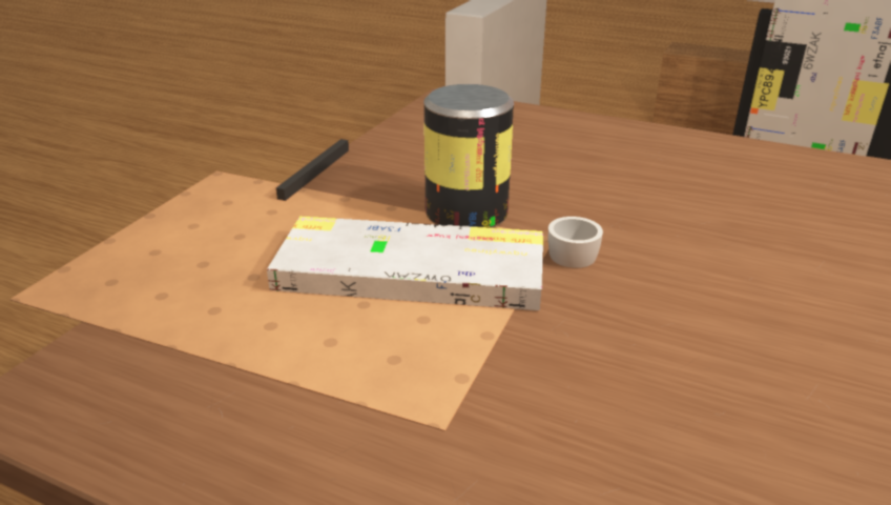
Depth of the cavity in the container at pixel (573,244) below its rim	2 cm
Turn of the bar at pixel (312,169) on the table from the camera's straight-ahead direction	21°
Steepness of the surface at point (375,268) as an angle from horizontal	0°
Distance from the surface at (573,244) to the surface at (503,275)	7 cm
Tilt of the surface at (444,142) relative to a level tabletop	90°
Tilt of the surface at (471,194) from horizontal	90°
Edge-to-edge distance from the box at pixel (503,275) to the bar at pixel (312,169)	7 cm
